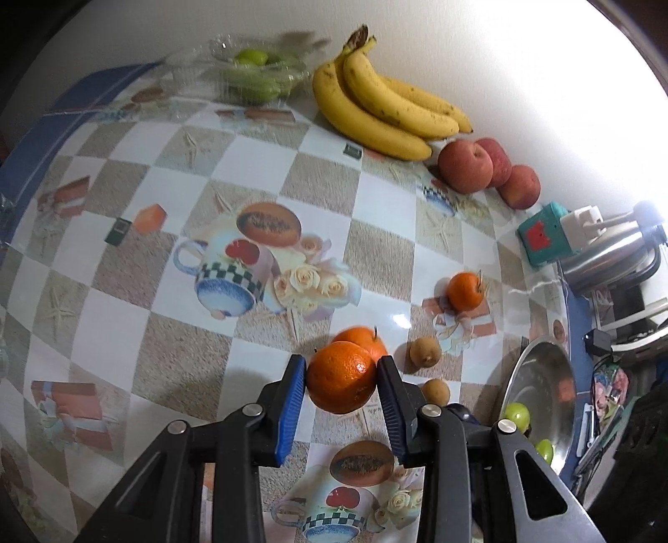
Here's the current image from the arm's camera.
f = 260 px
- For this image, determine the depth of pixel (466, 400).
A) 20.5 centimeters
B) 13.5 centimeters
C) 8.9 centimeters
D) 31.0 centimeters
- A) 20.5 centimeters
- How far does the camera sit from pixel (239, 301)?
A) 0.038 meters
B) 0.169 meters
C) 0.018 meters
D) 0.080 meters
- B) 0.169 meters
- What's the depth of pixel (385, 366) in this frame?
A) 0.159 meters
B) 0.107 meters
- B) 0.107 meters
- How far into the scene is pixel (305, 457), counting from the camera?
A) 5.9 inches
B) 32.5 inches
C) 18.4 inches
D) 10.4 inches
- A) 5.9 inches
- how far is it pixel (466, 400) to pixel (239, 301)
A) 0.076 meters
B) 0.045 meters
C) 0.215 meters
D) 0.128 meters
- C) 0.215 meters
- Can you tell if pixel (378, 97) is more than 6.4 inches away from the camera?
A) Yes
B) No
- A) Yes
